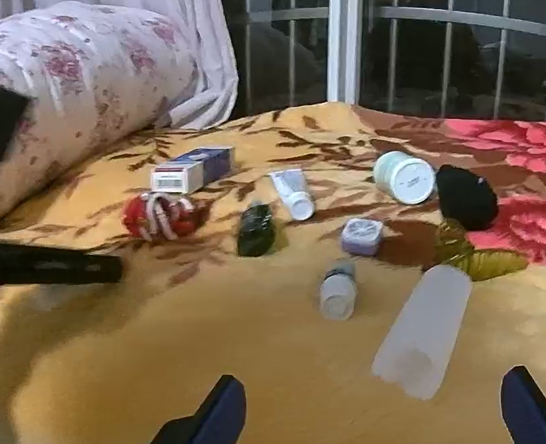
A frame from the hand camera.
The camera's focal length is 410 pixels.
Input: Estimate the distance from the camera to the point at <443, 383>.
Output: ~0.160 m
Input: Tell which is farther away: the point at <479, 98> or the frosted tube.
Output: The point at <479, 98>
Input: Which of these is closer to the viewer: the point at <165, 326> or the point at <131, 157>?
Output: The point at <165, 326>
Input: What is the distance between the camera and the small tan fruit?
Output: Not in the image
